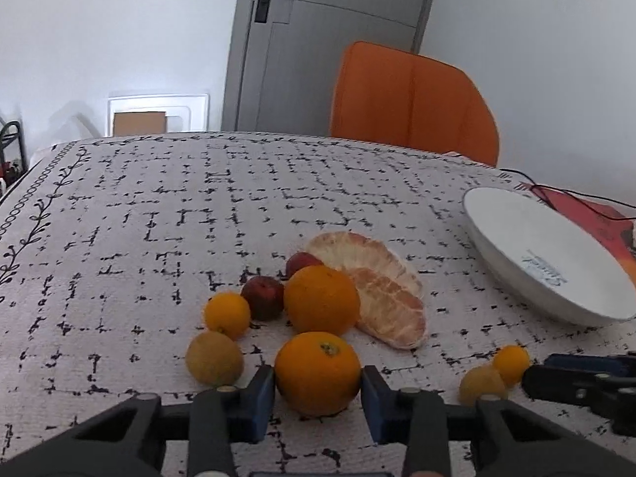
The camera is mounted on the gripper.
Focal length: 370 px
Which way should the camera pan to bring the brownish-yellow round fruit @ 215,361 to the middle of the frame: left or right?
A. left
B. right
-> A.
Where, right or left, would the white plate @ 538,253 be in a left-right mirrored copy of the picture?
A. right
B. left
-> B.
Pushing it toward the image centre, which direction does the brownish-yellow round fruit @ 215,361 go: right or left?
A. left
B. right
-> B.
